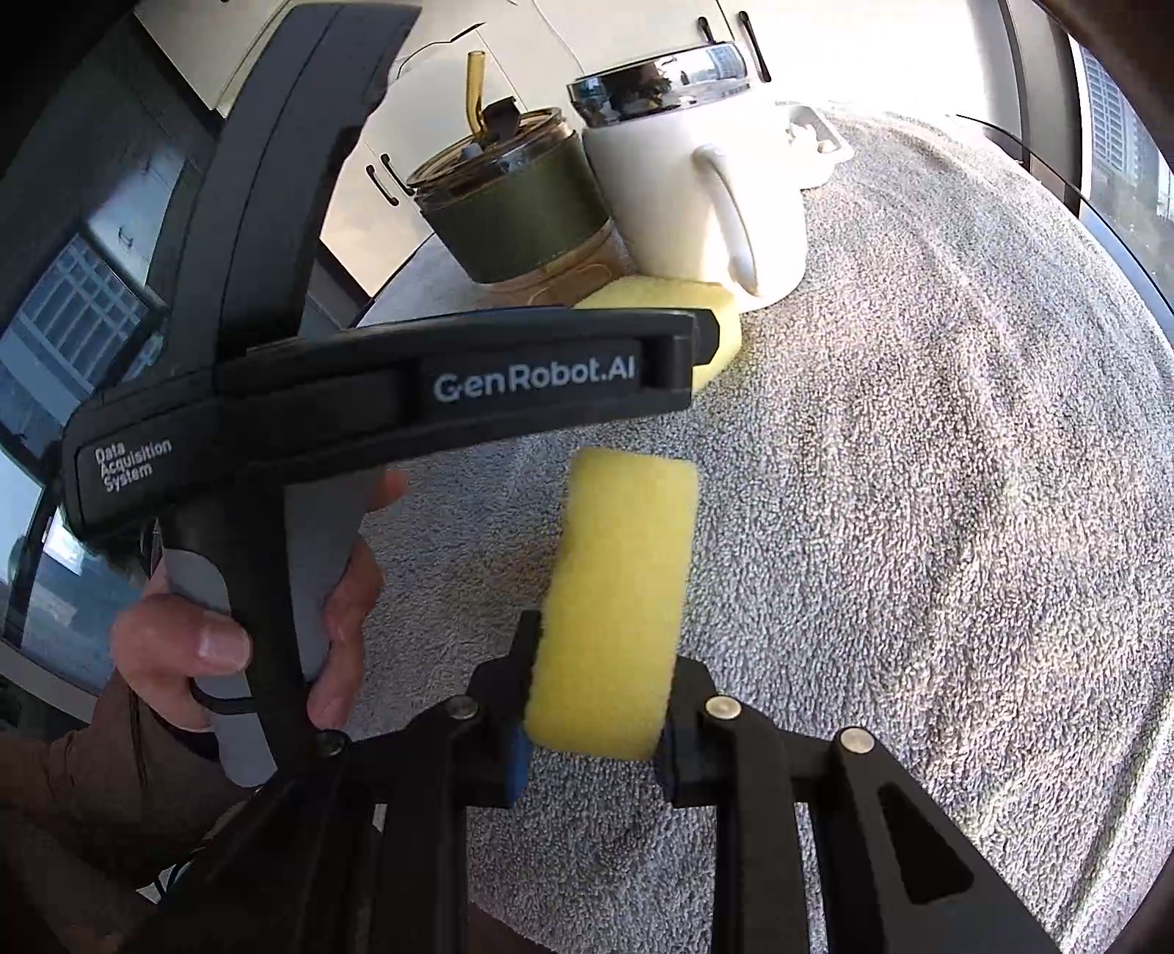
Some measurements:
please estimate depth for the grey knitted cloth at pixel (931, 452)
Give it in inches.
4.3 in
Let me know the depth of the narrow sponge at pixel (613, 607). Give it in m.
0.079 m
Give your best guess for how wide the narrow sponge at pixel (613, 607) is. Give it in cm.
2.5 cm
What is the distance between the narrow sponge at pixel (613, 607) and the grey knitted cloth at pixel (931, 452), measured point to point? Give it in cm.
11.3 cm
